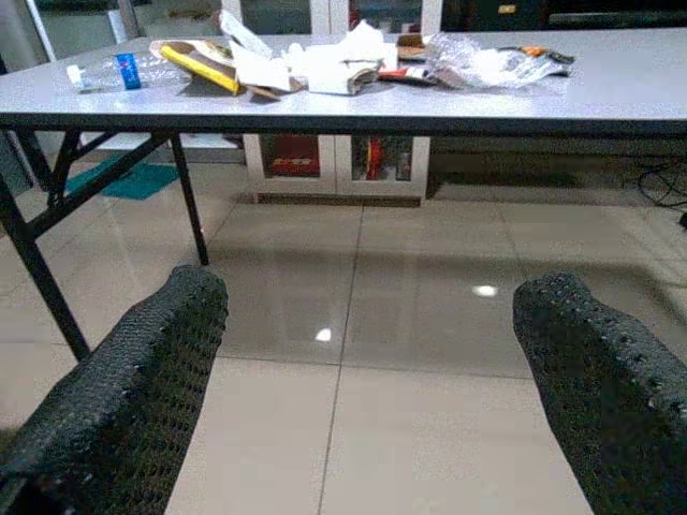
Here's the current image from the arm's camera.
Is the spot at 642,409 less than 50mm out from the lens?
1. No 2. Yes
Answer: 1.
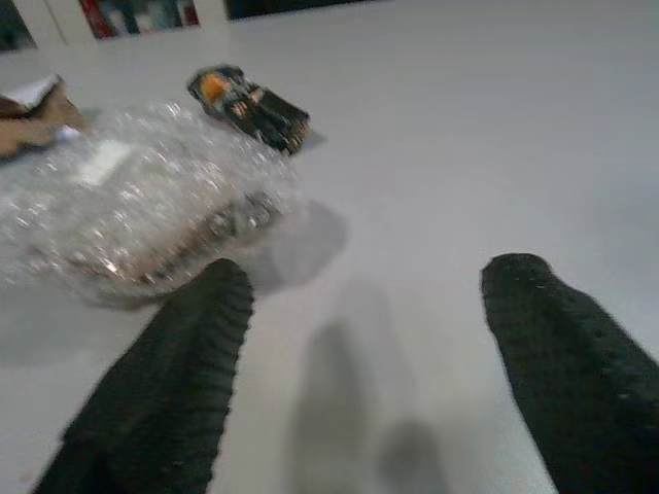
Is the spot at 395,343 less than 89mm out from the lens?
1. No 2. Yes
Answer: 1.
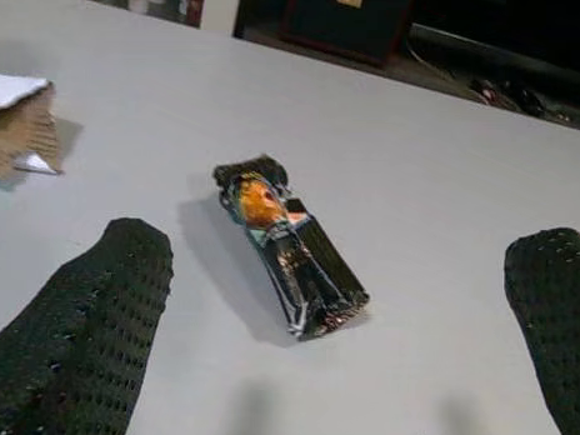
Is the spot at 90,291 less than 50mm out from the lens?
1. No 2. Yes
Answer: 1.
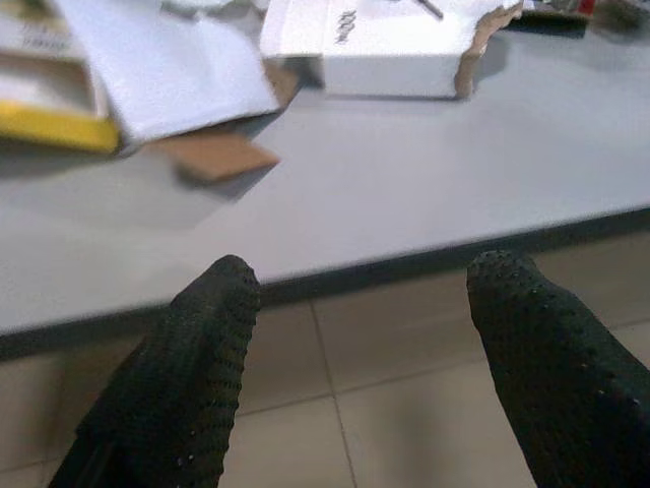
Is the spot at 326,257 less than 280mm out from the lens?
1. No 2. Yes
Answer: 2.
